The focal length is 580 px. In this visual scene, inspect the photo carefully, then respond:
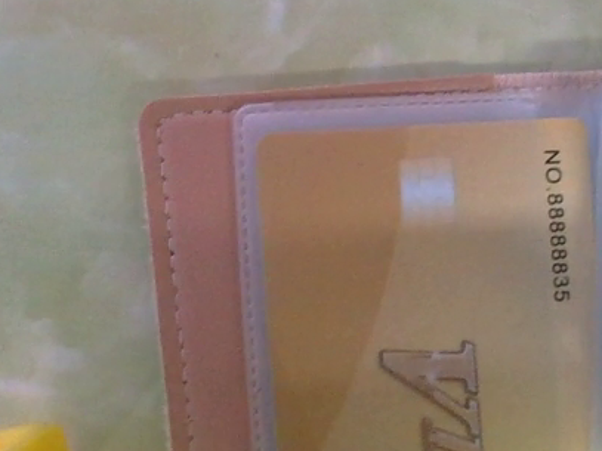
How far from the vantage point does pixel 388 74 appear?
0.103 m

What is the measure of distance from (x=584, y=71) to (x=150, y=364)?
0.300 ft

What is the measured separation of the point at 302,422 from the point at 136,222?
44 millimetres

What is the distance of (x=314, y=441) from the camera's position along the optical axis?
9.4cm

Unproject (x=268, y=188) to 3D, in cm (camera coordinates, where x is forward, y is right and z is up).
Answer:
(9.6, -0.5, 0.6)

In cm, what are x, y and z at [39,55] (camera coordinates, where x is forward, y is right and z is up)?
(10.3, -4.5, 2.9)

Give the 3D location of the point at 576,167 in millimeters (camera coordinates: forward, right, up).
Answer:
(95, 46, 10)

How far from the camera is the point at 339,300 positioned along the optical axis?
0.309 feet

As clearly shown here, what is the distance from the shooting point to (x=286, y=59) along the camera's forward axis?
103mm

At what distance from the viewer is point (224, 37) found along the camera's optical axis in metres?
0.103

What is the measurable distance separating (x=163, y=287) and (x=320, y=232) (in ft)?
0.092

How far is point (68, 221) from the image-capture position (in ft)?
0.331

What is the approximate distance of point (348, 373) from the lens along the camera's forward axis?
9.4cm

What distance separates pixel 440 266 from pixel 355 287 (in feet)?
0.047

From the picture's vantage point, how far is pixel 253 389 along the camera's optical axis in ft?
0.314

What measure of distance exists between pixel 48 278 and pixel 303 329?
0.044 metres

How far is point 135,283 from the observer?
100 mm

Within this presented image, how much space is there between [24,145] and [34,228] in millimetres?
14
